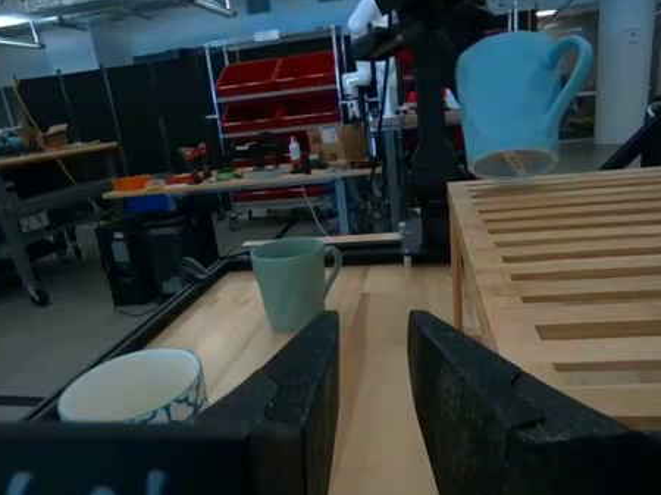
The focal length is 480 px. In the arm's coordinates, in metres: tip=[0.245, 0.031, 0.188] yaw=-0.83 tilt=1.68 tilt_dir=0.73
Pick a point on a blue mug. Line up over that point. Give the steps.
Blue mug: pixel (511, 88)
Spot straight below the gripper: (391, 461)
Offset right in the image ≈ 0.133 m
Offset up in the image ≈ 0.298 m
Image right, in the arm's axes = (cos(yaw), sin(yaw)) = (cos(-0.83), sin(-0.83)) = (0.675, -0.738)
Image up, in the arm's axes = (-sin(yaw), cos(yaw)) = (0.738, 0.675)
Move = offset right × image right + offset up × image up = 0.133 × (0.675, -0.738) + 0.298 × (0.738, 0.675) = (0.310, 0.103) m
New position = tip + move = (0.245, 0.031) + (0.310, 0.103) = (0.555, 0.134) m
Distance to move = √(0.310² + 0.103²) = 0.327 m
Already lined up (within 0.02 m)? 0.327 ≥ 0.02, so no
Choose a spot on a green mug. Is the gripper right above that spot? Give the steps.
Green mug: pixel (291, 279)
Spot straight below the gripper: (391, 461)
Offset right in the image ≈ -0.078 m
Offset up in the image ≈ 0.425 m
Image right, in the arm's axes = (cos(yaw), sin(yaw)) = (cos(-0.83), sin(-0.83)) = (0.675, -0.738)
Image up, in the arm's axes = (-sin(yaw), cos(yaw)) = (0.738, 0.675)
Move = offset right × image right + offset up × image up = -0.078 × (0.675, -0.738) + 0.425 × (0.738, 0.675) = (0.261, 0.344) m
New position = tip + move = (0.245, 0.031) + (0.261, 0.344) = (0.506, 0.375) m
Distance to move = √(0.261² + 0.344²) = 0.432 m
Lined up (within 0.02 m)? 0.432 ≥ 0.02, so no
